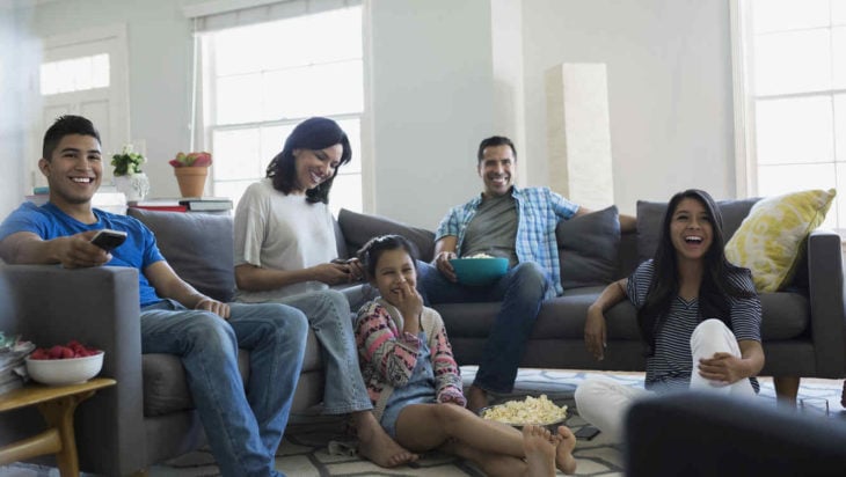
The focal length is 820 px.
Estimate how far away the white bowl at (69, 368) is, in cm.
168.3
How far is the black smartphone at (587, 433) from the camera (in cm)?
256.6
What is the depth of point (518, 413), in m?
2.355
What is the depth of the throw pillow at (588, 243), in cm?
341.4
